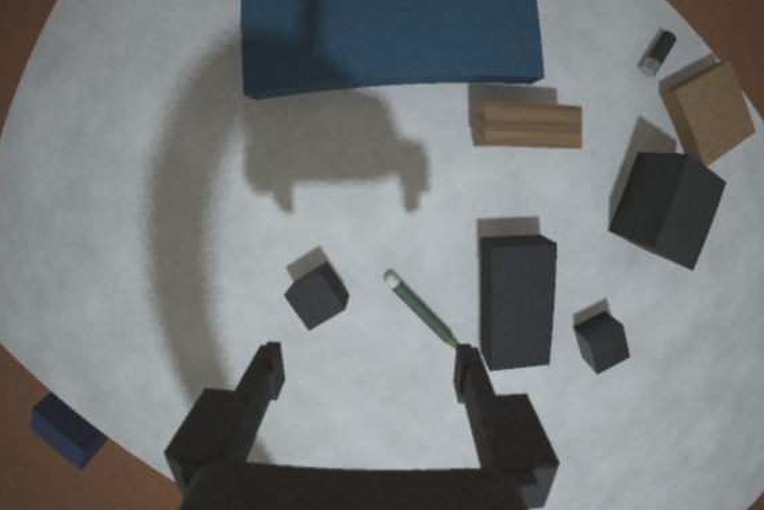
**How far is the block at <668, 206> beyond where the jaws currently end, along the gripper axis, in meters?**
about 0.085 meters

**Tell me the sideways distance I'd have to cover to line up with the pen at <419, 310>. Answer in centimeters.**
3.3 centimeters right

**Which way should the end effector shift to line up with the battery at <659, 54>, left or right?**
right

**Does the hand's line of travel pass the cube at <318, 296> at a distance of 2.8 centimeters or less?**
no

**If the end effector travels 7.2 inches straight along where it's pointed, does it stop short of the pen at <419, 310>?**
no

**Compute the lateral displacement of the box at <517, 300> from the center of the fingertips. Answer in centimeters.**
10.4 centimeters right

